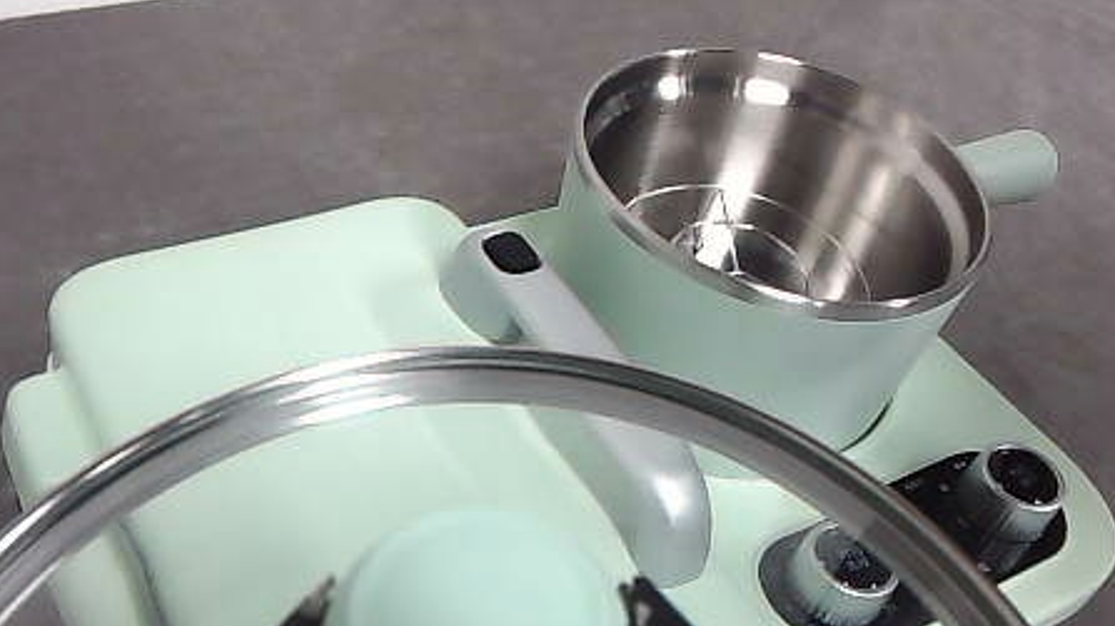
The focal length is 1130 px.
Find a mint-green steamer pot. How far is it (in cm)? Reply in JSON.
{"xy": [772, 233], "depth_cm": 49.2}
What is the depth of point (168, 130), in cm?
61.1
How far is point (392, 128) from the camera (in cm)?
64.2
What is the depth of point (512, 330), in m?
0.392
